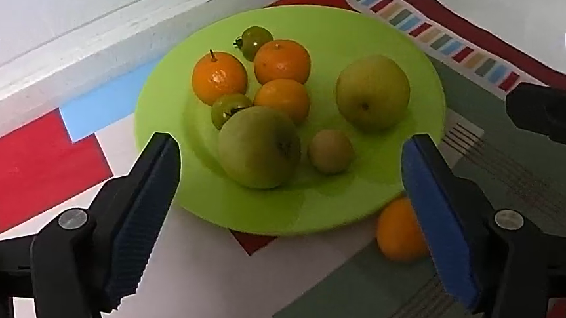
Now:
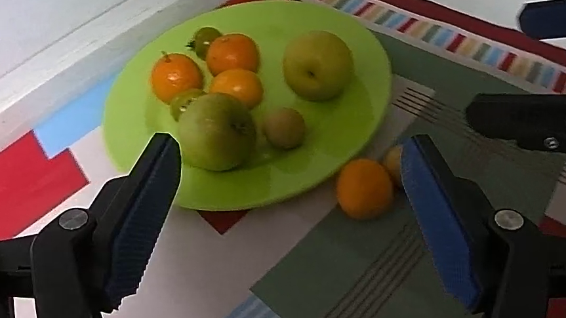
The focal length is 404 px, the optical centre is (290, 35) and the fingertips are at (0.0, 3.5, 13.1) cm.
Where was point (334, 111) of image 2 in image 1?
[384, 142]
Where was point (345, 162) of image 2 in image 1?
[390, 200]
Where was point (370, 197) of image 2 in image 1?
[411, 239]
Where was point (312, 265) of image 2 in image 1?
[340, 301]
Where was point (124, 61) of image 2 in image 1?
[166, 48]
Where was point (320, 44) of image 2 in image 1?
[380, 73]
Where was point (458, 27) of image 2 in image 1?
[512, 64]
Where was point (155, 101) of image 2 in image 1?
[194, 101]
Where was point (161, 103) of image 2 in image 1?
[201, 104]
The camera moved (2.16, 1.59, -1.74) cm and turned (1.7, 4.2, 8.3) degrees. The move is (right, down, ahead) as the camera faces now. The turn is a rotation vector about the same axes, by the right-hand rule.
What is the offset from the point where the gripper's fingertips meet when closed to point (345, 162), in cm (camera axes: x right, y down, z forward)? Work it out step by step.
In image 1: (390, 200)
Lens distortion: too large to triangulate
Estimated depth ~ 22.8 cm
Right of the camera ~ 3.2 cm
Down from the camera ~ 7.4 cm
From the fingertips = (right, down, depth) - fingertips = (3.2, 7.4, 22.8) - (0.0, 3.5, 13.1) = (3.2, 3.9, 9.7) cm
Is that point where the fingertips would close? no
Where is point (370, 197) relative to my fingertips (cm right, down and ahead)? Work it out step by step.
In image 1: (411, 239)
Lens distortion: too large to triangulate
Estimated depth ~ 20.1 cm
Right of the camera ~ 4.3 cm
Down from the camera ~ 8.7 cm
From the fingertips = (right, down, depth) - fingertips = (4.3, 8.7, 20.1) - (0.0, 3.5, 13.1) = (4.3, 5.2, 7.0) cm
Is that point where the fingertips would close? no
